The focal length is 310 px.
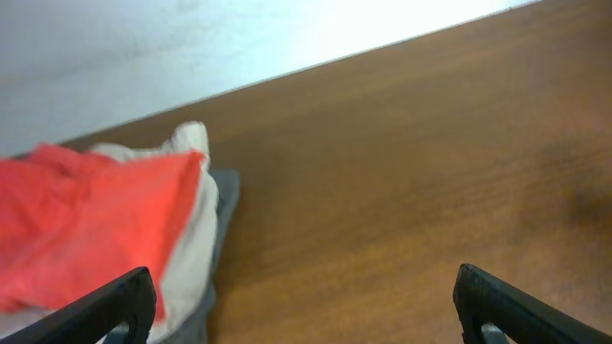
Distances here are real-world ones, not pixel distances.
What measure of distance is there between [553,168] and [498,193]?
8.0cm

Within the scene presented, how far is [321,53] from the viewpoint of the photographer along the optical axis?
629mm

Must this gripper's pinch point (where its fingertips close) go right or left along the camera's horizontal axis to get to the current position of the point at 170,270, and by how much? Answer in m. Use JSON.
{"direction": "left", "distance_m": 0.124}

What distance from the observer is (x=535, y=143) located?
1.325 feet

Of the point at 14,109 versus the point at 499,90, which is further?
the point at 14,109

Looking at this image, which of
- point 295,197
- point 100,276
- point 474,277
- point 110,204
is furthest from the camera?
point 295,197

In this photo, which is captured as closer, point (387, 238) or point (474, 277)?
point (474, 277)

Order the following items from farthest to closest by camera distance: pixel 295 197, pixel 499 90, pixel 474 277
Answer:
pixel 499 90 → pixel 295 197 → pixel 474 277

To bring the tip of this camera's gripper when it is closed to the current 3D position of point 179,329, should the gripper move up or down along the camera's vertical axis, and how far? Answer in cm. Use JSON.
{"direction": "down", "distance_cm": 11.0}

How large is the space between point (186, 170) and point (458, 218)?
29.6 centimetres

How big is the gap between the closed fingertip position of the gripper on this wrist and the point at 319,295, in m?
0.242

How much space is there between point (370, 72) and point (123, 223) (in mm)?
486

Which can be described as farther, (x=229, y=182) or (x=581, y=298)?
(x=229, y=182)

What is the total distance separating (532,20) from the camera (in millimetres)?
612

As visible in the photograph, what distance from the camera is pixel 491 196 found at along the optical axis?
362 mm

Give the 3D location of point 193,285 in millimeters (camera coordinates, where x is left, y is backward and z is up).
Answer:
(109, -298, -109)

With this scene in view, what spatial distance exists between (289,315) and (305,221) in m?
0.113

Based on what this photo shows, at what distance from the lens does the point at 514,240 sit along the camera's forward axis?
322mm

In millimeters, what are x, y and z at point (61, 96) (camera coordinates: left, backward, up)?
(451, -564, 141)

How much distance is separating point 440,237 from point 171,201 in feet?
0.905

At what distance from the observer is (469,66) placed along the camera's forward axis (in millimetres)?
544

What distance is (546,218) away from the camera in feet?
1.090

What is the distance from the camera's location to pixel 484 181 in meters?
0.378

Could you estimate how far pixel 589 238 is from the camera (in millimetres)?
310

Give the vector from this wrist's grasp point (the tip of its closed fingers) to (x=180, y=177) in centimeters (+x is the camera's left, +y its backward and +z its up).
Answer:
(11.4, -18.5, 3.0)

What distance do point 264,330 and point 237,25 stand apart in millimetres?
496

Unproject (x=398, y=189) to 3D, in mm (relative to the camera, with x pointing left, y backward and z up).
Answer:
(-115, -392, -22)
